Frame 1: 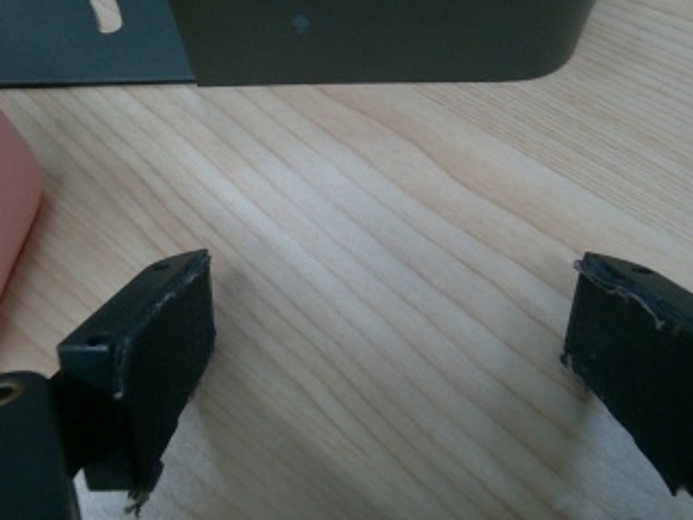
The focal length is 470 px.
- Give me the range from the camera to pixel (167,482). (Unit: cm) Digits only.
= 8.9
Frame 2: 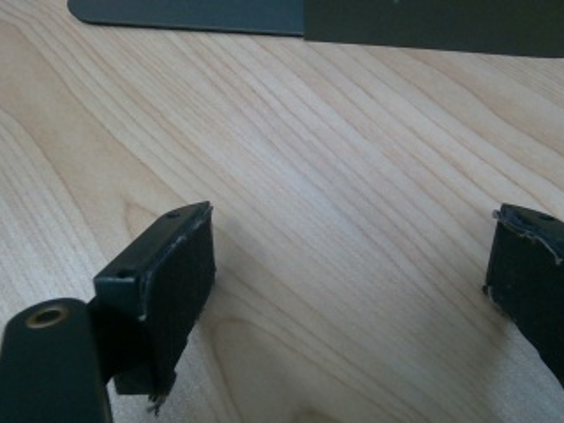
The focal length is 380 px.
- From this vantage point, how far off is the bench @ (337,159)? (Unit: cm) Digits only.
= 12.2
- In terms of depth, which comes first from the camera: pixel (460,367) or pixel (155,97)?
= pixel (460,367)
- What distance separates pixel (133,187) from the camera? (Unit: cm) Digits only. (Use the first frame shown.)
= 12.1
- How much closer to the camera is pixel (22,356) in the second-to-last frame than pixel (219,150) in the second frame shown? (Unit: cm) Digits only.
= 2.6
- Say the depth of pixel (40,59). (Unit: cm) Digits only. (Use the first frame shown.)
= 14.1
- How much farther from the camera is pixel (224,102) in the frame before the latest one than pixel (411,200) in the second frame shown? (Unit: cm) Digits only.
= 2.3
